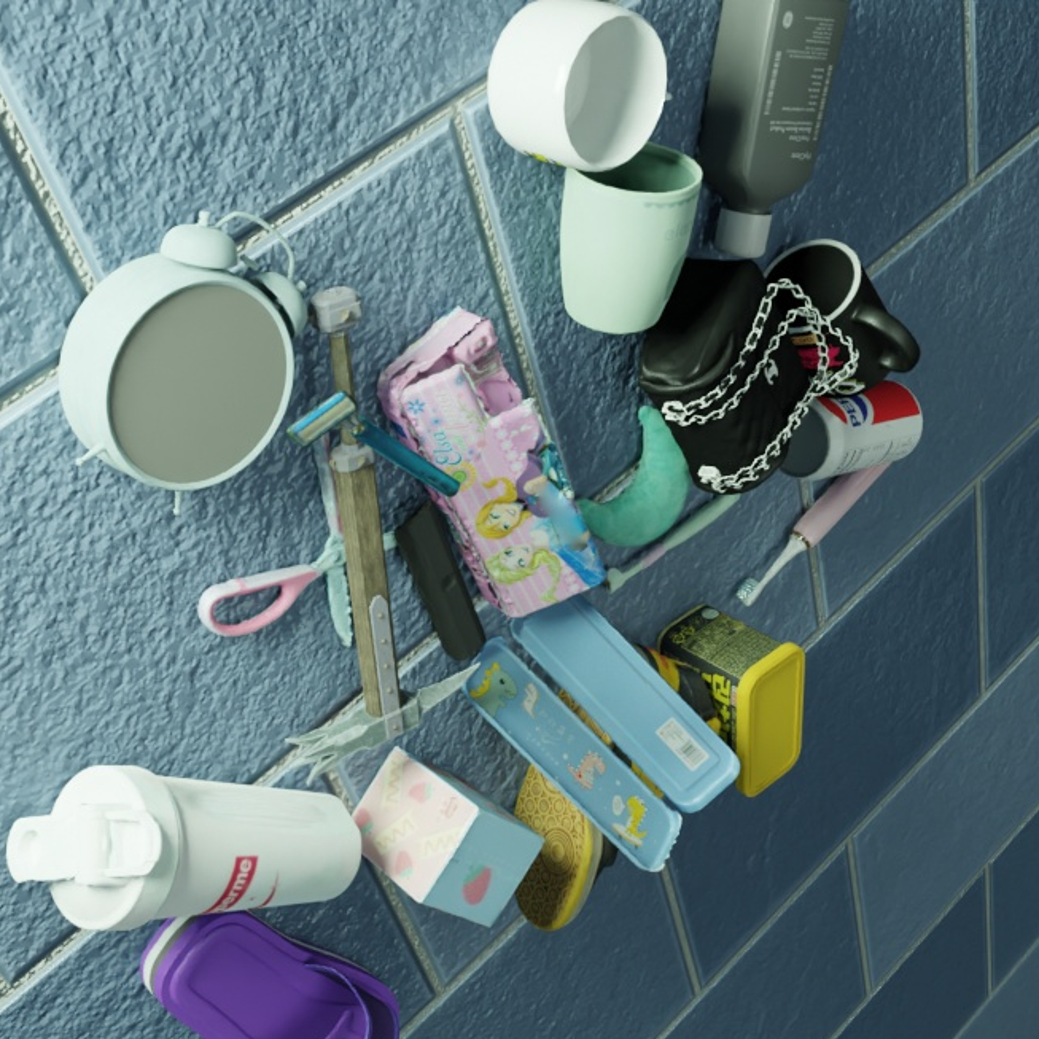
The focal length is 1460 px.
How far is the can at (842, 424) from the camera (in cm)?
120.6
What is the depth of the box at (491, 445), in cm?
96.0
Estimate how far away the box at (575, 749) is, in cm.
107.5
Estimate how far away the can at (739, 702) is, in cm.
121.9
